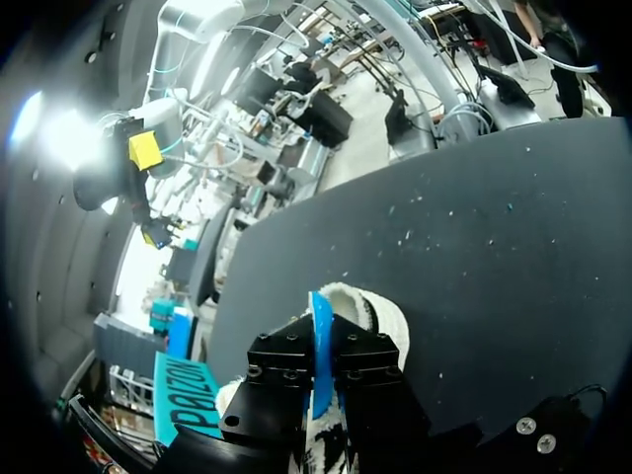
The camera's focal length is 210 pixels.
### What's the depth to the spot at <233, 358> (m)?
0.342 m

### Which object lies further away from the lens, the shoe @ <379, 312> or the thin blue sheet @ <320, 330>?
the shoe

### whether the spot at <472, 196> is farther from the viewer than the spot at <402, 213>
no

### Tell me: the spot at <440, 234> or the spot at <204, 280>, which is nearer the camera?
the spot at <440, 234>

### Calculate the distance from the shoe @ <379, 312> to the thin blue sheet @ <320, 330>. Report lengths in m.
0.046 m

